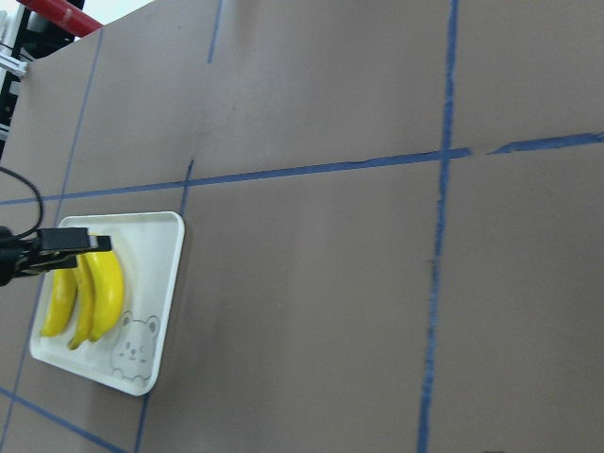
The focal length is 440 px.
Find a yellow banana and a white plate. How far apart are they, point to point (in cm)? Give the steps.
Yellow banana: pixel (63, 280), depth ≈ 76.9 cm
White plate: pixel (147, 240), depth ≈ 70.0 cm
Offset in the image plane ≈ 18.8 cm
Depth offset = 76.9 - 70.0 = 6.9 cm
Total distance = √(offset in the image plane² + depth offset²) = √(18.8² + 6.9²) = 20.0 cm
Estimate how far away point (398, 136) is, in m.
0.477
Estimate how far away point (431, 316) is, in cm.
41.2
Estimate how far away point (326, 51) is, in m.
0.569
